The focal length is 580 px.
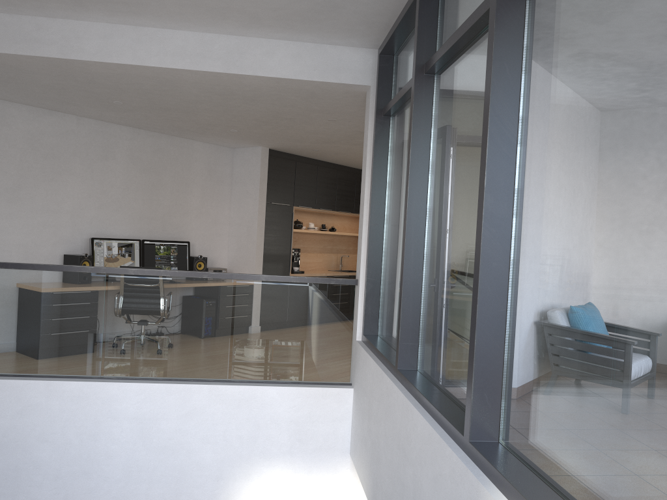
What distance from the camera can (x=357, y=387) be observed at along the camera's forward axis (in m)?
4.61

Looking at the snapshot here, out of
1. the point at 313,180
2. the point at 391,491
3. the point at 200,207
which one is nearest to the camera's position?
the point at 391,491

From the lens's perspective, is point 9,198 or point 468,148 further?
point 9,198

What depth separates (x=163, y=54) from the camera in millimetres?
4538

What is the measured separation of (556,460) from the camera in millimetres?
1851

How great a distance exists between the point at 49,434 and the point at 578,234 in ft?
14.1

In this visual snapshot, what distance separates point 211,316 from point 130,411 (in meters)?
0.96

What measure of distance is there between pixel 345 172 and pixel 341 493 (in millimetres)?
6096

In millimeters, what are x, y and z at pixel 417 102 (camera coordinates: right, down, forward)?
(503, -887, 3474)

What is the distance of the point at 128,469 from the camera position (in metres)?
4.59

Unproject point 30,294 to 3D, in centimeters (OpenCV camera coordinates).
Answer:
(-239, 35, 456)

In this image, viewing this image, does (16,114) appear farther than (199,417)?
Yes

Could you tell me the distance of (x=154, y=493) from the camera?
15.1 feet

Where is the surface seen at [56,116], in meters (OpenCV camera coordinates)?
(-3.15, -1.52, 6.57)

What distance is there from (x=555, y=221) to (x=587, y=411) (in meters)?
0.62

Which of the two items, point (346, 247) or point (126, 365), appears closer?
point (126, 365)

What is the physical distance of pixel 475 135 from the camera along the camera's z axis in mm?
2748

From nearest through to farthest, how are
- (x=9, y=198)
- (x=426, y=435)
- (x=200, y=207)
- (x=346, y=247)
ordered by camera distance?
(x=426, y=435)
(x=9, y=198)
(x=200, y=207)
(x=346, y=247)

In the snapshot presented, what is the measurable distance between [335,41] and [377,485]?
330 cm

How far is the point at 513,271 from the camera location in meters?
2.24

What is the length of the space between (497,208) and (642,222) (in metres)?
0.79

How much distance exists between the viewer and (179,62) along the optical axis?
4.55m

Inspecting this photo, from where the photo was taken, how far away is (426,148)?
3.49 meters
